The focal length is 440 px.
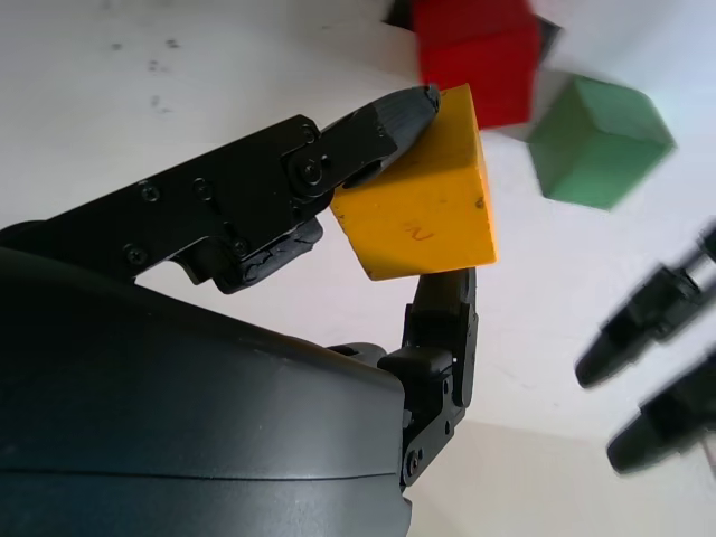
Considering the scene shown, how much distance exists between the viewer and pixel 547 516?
53.3cm

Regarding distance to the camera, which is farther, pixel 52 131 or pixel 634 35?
pixel 52 131

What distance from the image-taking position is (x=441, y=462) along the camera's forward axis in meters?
0.530

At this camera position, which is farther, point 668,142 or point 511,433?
point 511,433

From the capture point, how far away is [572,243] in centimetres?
31.2

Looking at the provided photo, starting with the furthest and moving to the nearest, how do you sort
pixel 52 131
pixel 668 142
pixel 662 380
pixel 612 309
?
pixel 662 380 → pixel 612 309 → pixel 52 131 → pixel 668 142

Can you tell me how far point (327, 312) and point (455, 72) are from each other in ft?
0.846

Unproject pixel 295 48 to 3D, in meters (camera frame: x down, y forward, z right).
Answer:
(-0.106, 0.209, -0.034)

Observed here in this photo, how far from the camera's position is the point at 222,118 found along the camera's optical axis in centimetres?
23.8

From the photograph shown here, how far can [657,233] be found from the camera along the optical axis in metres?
0.302

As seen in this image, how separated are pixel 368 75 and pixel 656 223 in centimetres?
21.9

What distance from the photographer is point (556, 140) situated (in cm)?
21.6

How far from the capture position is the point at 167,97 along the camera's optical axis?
0.231m

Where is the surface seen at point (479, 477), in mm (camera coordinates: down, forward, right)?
(253, 534, 137)

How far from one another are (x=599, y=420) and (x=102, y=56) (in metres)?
0.639

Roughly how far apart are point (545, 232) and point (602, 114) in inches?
4.63

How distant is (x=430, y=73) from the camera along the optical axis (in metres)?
0.170

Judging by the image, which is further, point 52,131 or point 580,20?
point 52,131

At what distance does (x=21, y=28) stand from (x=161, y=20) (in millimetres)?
67

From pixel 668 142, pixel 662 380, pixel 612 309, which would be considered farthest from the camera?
pixel 662 380

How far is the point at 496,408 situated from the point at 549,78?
434mm

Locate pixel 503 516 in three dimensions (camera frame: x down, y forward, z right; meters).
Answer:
(0.291, 0.515, 0.161)

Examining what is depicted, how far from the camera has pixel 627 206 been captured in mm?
283
